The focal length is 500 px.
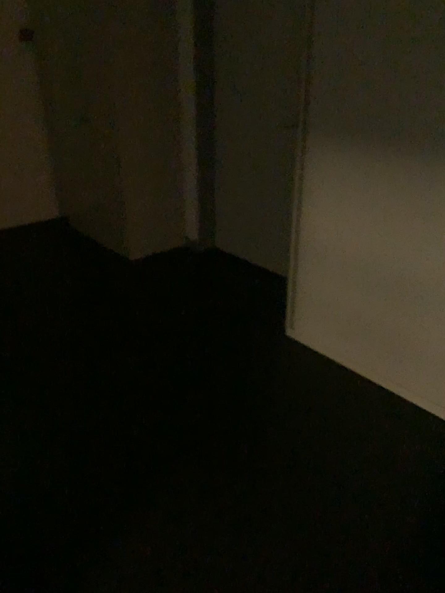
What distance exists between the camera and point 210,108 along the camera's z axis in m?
3.46

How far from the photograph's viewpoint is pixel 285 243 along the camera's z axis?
3.34 meters

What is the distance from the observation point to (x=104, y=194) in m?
3.72

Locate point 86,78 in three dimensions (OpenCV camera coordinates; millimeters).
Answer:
(-930, -1448, 3422)

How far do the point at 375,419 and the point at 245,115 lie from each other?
2.10 m

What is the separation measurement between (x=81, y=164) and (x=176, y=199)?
2.63 ft

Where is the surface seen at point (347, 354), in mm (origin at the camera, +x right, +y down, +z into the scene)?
(611, 312, 2422)

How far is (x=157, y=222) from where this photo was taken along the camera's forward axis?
3.78m

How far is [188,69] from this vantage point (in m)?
3.38

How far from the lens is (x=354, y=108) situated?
2008 millimetres

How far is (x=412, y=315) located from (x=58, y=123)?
3221 millimetres

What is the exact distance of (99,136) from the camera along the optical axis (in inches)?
139

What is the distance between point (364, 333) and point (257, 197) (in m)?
1.43

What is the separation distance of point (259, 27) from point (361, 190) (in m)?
1.46

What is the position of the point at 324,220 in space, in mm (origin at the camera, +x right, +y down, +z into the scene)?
(475, -323, 2305)

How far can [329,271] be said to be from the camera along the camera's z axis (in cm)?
238

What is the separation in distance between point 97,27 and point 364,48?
6.36ft

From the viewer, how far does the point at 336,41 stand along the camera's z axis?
2.00m
